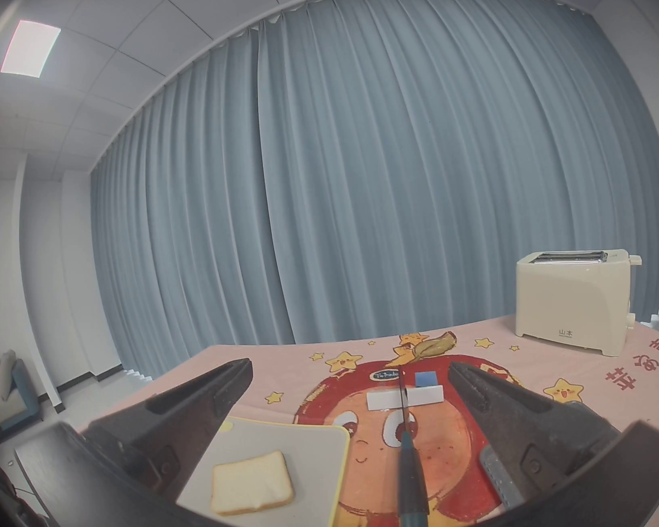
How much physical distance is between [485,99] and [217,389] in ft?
4.451

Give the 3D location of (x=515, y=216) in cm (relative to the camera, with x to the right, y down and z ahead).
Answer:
(88.6, -22.9, 76.1)

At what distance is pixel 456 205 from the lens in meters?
0.855

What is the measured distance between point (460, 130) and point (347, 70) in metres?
0.701

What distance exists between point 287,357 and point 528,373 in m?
0.526

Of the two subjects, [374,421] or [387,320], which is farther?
[387,320]

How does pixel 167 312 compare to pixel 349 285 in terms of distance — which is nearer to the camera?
pixel 349 285

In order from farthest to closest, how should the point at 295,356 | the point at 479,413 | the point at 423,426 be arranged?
the point at 295,356, the point at 423,426, the point at 479,413

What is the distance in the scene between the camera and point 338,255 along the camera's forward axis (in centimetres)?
106.6

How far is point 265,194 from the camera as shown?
1095 mm

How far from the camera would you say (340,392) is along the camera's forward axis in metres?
0.343

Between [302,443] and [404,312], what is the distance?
835mm

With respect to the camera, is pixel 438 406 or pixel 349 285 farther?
pixel 349 285

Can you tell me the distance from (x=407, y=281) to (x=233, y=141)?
4.186ft

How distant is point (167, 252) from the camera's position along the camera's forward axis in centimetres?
139.3

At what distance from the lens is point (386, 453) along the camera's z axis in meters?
0.195

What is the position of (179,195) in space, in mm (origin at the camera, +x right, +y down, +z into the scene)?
(-1087, -477, 1297)

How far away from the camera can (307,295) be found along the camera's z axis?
1.108m

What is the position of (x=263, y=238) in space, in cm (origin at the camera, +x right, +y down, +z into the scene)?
(-35.7, -13.2, 110.7)

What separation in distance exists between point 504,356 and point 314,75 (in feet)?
4.867

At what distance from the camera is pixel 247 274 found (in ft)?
3.846

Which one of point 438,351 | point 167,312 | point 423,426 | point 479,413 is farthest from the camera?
point 167,312

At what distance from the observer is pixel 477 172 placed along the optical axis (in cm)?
78.7
